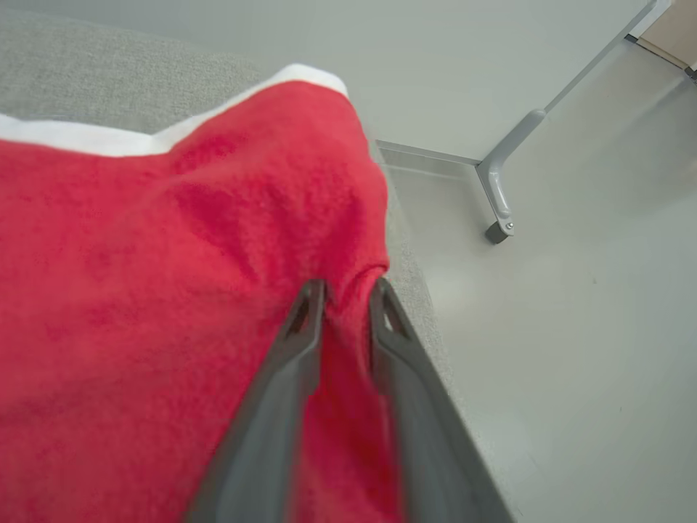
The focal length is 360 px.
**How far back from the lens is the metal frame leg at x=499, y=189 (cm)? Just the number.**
86.4

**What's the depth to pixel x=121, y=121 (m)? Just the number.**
0.186

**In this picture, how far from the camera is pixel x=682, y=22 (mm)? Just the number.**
2511

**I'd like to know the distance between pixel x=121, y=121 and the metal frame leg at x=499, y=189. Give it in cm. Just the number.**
83.7

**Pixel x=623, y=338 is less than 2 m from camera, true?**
yes

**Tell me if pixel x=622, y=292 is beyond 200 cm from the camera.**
no

